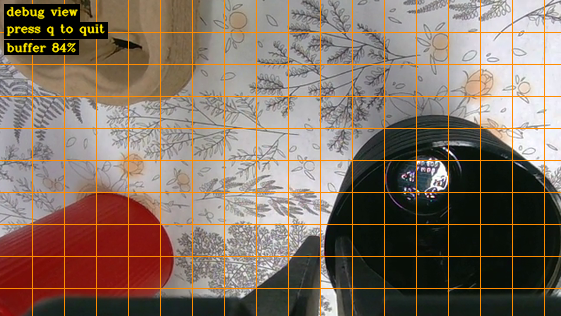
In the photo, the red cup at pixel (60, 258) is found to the left of the gripper.
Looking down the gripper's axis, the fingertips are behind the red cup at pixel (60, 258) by 4 centimeters.
